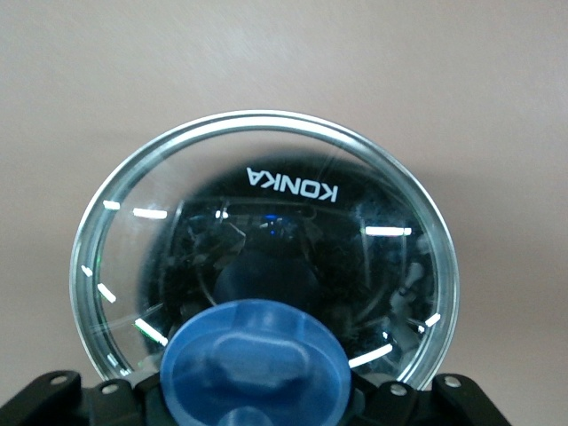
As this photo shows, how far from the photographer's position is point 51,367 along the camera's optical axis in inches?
11.48

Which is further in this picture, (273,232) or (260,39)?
(260,39)

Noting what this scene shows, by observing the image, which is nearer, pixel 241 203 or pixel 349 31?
pixel 241 203

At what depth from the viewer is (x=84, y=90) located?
0.23 metres

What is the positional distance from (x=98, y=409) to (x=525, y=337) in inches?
12.86

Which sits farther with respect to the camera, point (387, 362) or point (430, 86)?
point (430, 86)

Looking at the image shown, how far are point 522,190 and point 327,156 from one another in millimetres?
170

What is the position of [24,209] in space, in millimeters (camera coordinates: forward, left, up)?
(252, 194, 6)

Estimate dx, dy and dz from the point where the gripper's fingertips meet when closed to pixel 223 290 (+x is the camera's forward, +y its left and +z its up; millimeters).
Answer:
(18, 23, 23)

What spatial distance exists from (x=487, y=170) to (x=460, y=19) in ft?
0.34

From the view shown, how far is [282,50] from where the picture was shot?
0.739ft

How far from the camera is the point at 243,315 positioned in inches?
4.75

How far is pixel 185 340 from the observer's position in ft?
0.38

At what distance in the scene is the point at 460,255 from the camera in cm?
26.9

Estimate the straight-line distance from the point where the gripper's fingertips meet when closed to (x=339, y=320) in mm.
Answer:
44

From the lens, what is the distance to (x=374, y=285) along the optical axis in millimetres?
186

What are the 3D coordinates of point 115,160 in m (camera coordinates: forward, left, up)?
(0.243, 0.122, 0.040)

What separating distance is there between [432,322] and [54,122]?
0.895 ft

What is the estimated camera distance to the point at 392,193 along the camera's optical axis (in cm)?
18.3

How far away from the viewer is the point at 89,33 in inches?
8.66

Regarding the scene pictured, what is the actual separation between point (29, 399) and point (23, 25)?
23.1cm

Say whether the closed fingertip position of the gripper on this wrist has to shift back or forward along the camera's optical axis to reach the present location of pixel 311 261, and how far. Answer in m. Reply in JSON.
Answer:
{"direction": "forward", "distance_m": 0.023}

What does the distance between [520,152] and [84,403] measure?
29.1 cm

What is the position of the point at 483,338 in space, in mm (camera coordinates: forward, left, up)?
(291, -168, -104)

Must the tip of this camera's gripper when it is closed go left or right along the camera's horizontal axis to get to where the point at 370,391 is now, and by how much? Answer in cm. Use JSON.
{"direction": "right", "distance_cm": 3.8}
